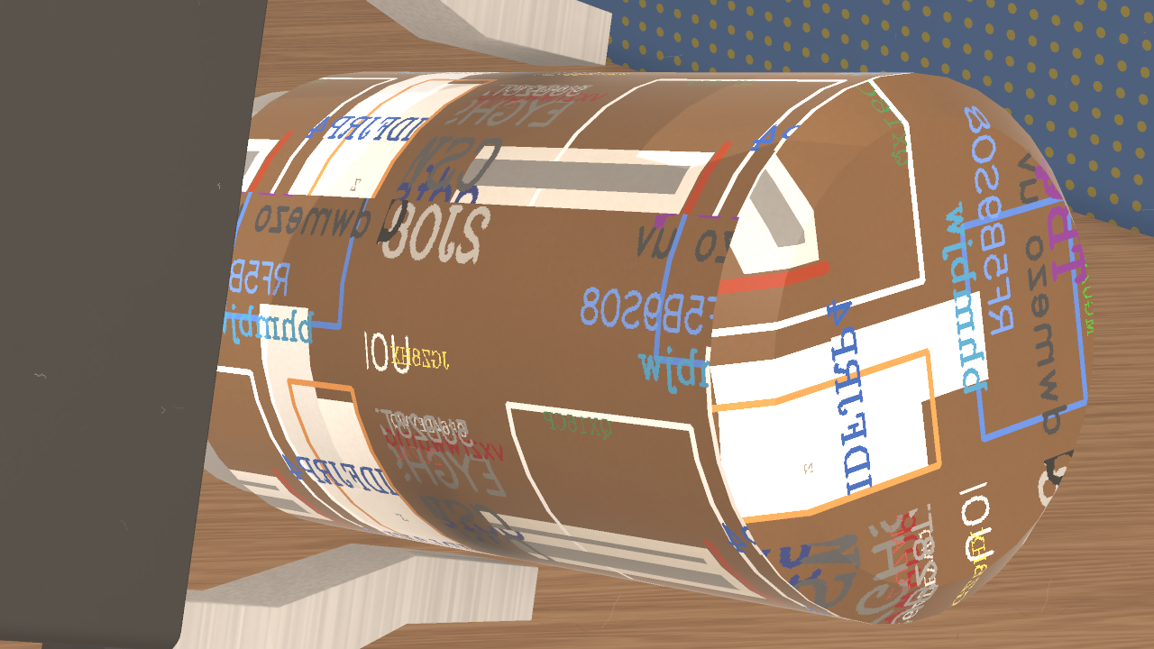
Q: Camera-to-jar at column 660, row 327 range in mm? A rough figure will do.
A: Approx. 428 mm
Q: Let me check the distance from pixel column 252, row 502 to the jar at column 660, row 327. Report lengths in mm. A rough figure will do.
A: Approx. 2148 mm
Q: What distance separates pixel column 252, row 502 from the camera in mm? A rough figure will do.
A: Approx. 2553 mm
Q: From the camera, how far is pixel column 731, row 183 in mm? A rough figure will do.
A: Approx. 427 mm
